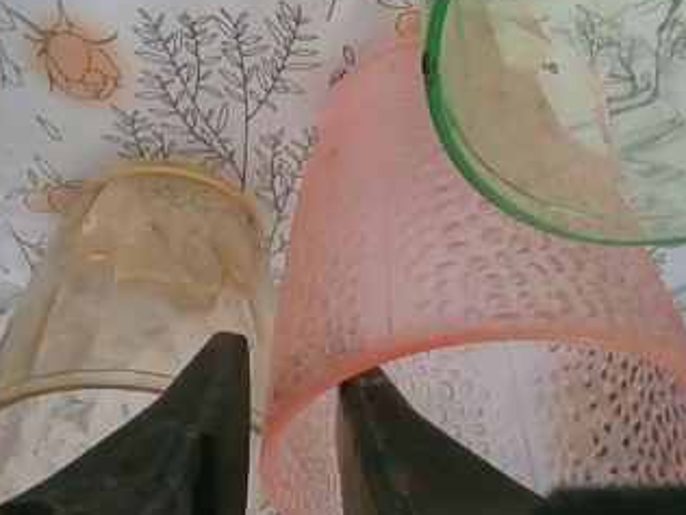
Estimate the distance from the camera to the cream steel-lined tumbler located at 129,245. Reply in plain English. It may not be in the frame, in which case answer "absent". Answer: absent
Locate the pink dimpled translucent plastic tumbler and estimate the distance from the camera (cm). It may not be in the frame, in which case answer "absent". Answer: 465,292, 13.7 cm
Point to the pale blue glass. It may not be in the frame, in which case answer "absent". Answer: absent
